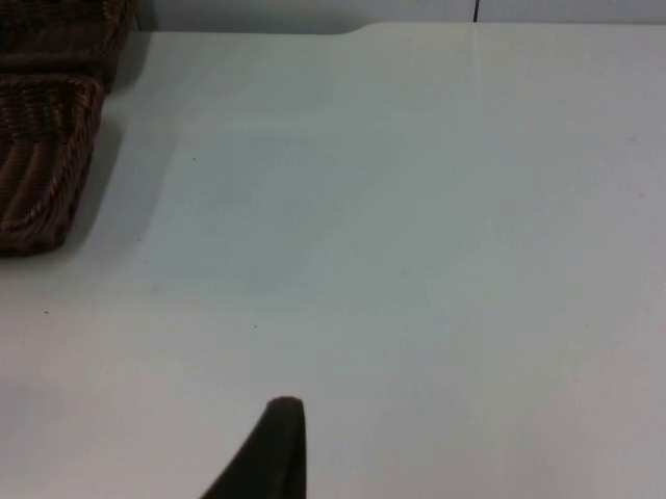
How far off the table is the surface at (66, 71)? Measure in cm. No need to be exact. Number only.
5
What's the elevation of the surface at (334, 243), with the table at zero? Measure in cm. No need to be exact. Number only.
0
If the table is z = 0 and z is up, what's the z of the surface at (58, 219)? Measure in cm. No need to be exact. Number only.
4
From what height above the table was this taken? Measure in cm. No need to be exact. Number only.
38
